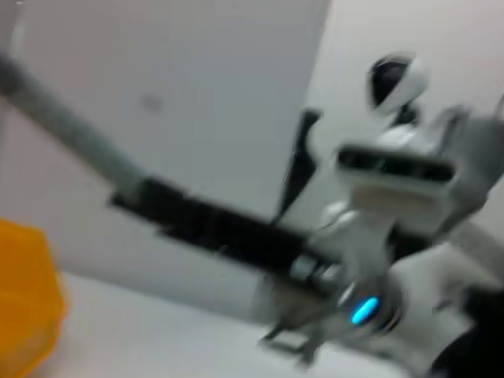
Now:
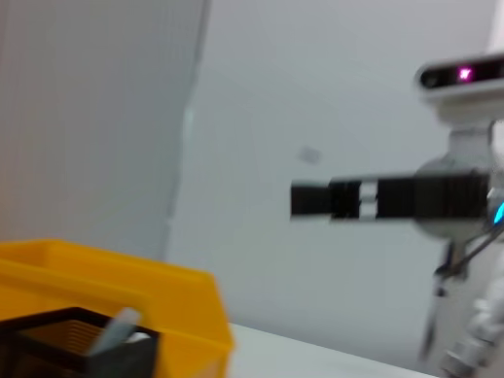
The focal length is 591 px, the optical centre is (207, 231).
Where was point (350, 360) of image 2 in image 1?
[188, 310]
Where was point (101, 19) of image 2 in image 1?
out of view
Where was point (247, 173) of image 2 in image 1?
[88, 115]
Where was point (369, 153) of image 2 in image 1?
[214, 103]
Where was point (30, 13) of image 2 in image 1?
out of view
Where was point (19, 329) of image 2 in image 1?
out of view
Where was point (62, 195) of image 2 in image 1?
out of view
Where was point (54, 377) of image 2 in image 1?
out of view
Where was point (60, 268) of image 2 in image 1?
out of view
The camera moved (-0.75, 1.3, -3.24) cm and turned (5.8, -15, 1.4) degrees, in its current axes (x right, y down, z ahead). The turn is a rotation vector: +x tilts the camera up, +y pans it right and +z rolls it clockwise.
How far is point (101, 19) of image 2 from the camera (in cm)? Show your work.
Same point in image 1: out of view, so can't triangulate
Estimated depth ≈ 67.8 cm
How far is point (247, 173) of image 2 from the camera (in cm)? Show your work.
Same point in image 1: (88, 115)
Lens distortion: small
Without the rotation = (88, 115) rotated by (-5.8, 15, -1.4) degrees = (243, 179)
Shift in y = 179 - 173 = 6 px, too small to triangulate
Estimated depth ≈ 89.2 cm
